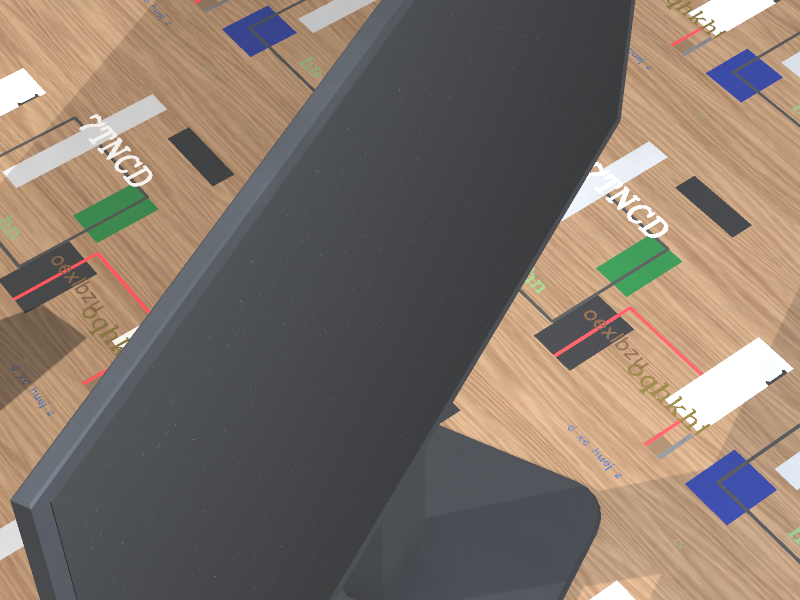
Of point x=130, y=426 and point x=550, y=3, the one in front from the camera's view is point x=130, y=426.
By my estimate, point x=506, y=309 is 110.8 cm from the camera.
When point x=481, y=349 and point x=739, y=368 are compared by camera distance, the farther is point x=739, y=368.
The distance separating point x=506, y=309 and point x=149, y=171 is roughly 37.2 cm.
Along the camera's viewing axis, point x=240, y=31 is 146.4 cm out.
From the lens, point x=149, y=171 is about 137.5 cm away.
